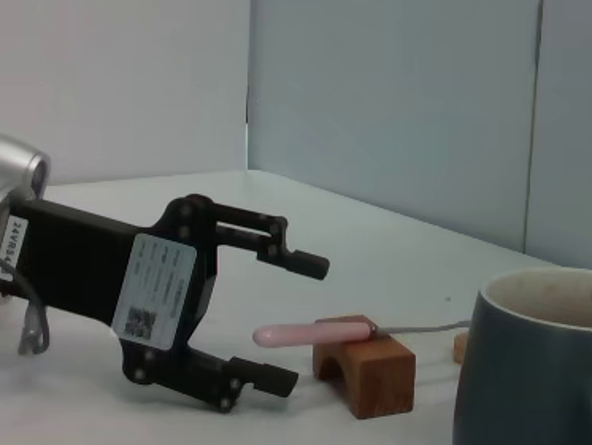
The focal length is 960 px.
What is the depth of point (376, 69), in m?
0.874
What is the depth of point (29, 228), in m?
0.445
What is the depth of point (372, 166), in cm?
89.7
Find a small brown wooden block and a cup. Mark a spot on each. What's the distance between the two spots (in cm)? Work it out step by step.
Small brown wooden block: pixel (378, 367), depth ≈ 45.3 cm
Cup: pixel (575, 388), depth ≈ 33.7 cm
Difference across the image ≈ 7.4 cm
Depth difference = 45.3 − 33.7 = 11.6 cm
Distance = √(difference across the image² + depth difference²) = √(7.4² + 11.6²) = 13.8 cm
